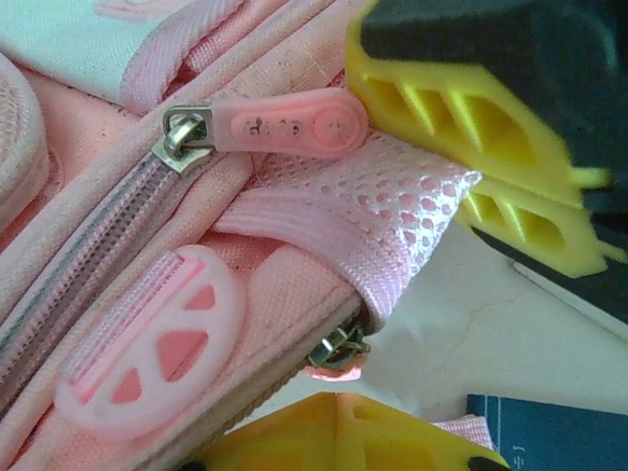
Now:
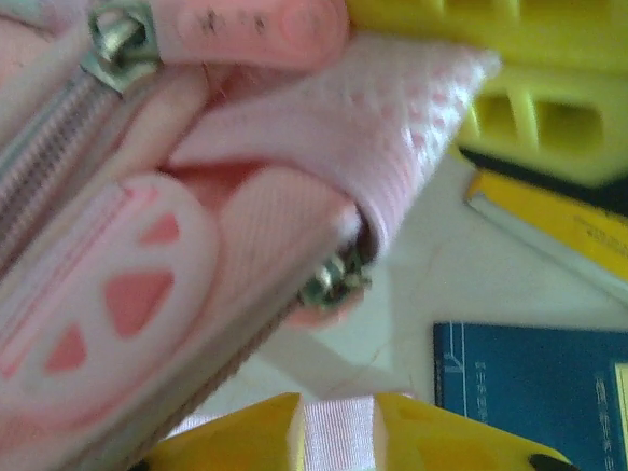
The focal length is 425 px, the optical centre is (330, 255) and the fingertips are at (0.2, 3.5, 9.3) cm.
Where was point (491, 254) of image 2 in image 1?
[538, 322]
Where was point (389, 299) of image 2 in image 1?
[419, 362]
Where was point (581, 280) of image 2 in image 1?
out of view
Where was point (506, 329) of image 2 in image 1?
[547, 406]
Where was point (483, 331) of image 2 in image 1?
[520, 406]
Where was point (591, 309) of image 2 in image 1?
out of view
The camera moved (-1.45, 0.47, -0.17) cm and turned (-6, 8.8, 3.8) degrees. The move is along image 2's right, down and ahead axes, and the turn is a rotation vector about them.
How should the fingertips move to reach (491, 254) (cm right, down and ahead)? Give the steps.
Same point in image 1: (538, 322)
Lens distortion: small
With the camera's turn undone = (538, 322) rotated by (6, -8.8, -3.8) degrees = (463, 263)
Shift in x = 463 - 491 = -28 px
Pixels from centre = 463 - 330 = 133 px
Depth = (focal length * move right - pixels from centre * move ahead) / shift = (425 * (-1.45) - 133 * (-0.17)) / (-28) = (-616.25 - (-22.61)) / (-28) = -593.64 / (-28) = 21.2 cm
Right of the camera = (x - centre x) * depth / focal length = (491 - 330) * 21.2 / 425 = 8.0 cm
Down from the camera = (y - centre y) * depth / focal length = (254 - 255) * 21.2 / 425 = 0.0 cm
From the fingertips = (right, down, depth) - fingertips = (8.0, 0.0, 21.2) - (0.2, 3.5, 9.3) = (7.8, -3.5, 11.9) cm
Between the fingers? no
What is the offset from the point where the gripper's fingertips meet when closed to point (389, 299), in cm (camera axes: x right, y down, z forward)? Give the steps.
Same point in image 1: (419, 362)
Lens distortion: small
With the camera's turn undone = (419, 362) rotated by (6, -8.8, -3.8) degrees = (357, 310)
Shift in x = 357 - 389 = -32 px
Pixels from centre = 357 - 330 = 27 px
Depth = (focal length * move right - pixels from centre * move ahead) / shift = (425 * (-1.45) - 27 * (-0.17)) / (-32) = (-616.25 - (-4.59)) / (-32) = -611.66 / (-32) = 19.1 cm
Right of the camera = (x - centre x) * depth / focal length = (389 - 330) * 19.1 / 425 = 2.7 cm
Down from the camera = (y - centre y) * depth / focal length = (299 - 255) * 19.1 / 425 = 2.0 cm
From the fingertips = (right, down, depth) - fingertips = (2.7, 2.0, 19.1) - (0.2, 3.5, 9.3) = (2.5, -1.5, 9.8) cm
Between the fingers? no
